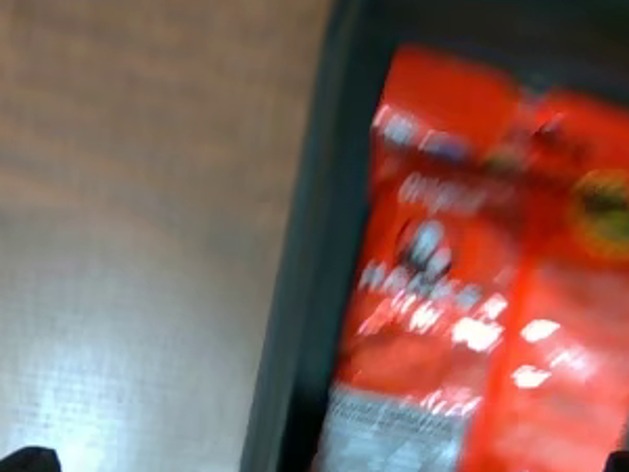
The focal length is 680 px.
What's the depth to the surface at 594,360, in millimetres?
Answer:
It's 205 millimetres away.
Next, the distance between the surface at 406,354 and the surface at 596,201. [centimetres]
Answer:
Roughly 7.7 centimetres.
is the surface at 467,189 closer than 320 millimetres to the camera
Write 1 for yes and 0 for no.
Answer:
1
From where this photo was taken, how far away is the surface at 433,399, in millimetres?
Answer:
Looks like 206 millimetres.
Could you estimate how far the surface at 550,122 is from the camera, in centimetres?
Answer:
It's 21.8 centimetres away.
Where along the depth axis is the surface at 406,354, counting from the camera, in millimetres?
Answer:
About 206 millimetres from the camera.
